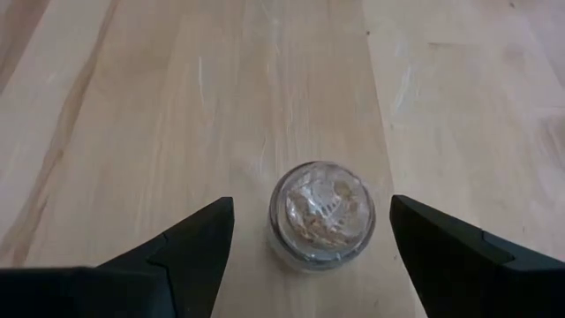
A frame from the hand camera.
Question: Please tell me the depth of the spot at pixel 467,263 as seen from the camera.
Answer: approximately 6.6 cm

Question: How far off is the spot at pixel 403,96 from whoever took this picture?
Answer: approximately 19.2 cm

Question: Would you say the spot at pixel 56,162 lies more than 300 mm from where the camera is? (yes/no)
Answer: no

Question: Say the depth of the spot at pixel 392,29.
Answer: approximately 22.0 cm

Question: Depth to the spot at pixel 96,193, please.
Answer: approximately 14.9 cm

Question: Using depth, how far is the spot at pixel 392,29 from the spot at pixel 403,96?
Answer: approximately 6.5 cm

